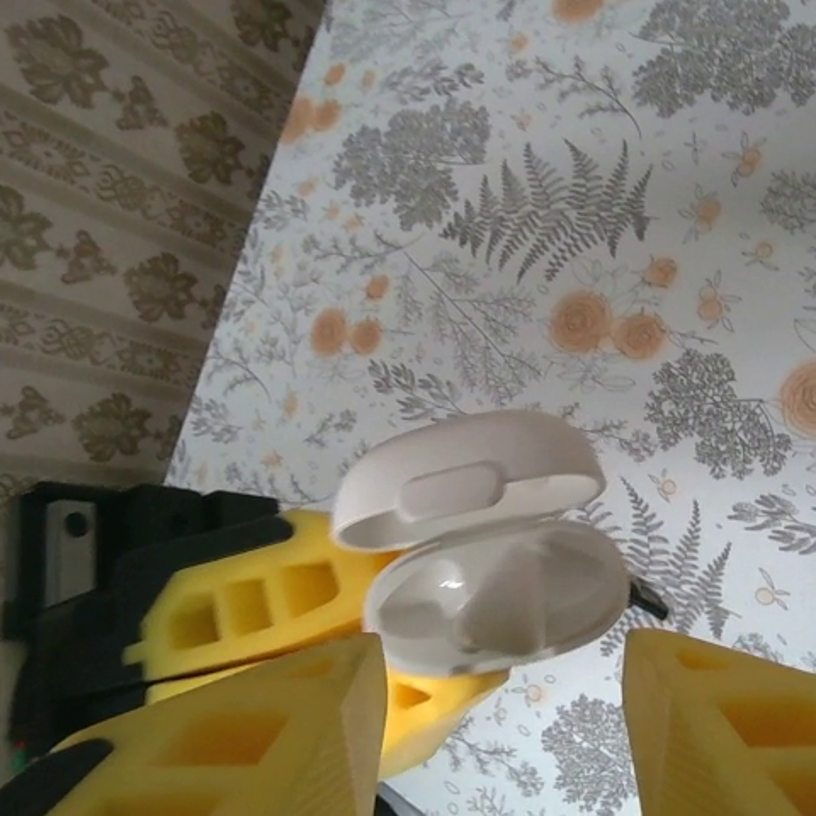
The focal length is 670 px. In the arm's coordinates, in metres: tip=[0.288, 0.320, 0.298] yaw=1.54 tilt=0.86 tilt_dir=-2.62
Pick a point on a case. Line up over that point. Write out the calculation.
Case: pixel (492, 595)
Where the gripper would land: (545, 652)
Gap right in the image ≈ -0.006 m
Gap up in the image ≈ 0.008 m
Image right, in the arm's axes = (cos(yaw), sin(yaw)) = (cos(1.54), sin(1.54)) = (0.031, 1.000)
Image up, in the arm's axes = (-sin(yaw), cos(yaw)) = (-1.000, 0.031)
Move = gap right × image right + gap up × image up = -0.006 × (0.031, 1.000) + 0.008 × (-1.000, 0.031) = (-0.008, -0.006) m
New position = tip + move = (0.288, 0.320) + (-0.008, -0.006) = (0.280, 0.314) m
Distance to move = √((-0.008)² + (-0.006)²) = 0.010 m
Lined up to begin with (within 0.02 m)? 0.010 < 0.02, so yes
